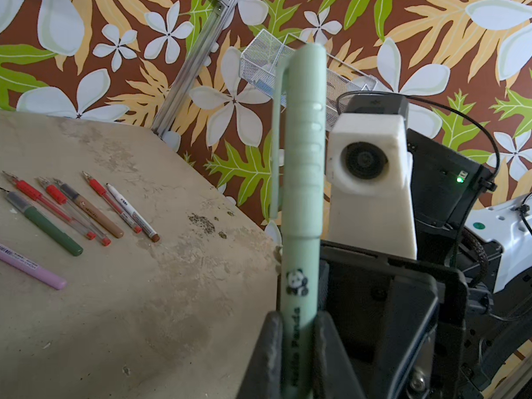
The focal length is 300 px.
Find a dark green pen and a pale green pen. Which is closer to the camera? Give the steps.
Dark green pen: pixel (28, 209), depth ≈ 34.7 cm
Pale green pen: pixel (303, 73), depth ≈ 9.0 cm
Depths: 9.0 < 34.7
Closer: pale green pen
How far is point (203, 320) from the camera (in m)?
0.383
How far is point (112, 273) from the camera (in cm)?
35.7
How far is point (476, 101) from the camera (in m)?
0.620
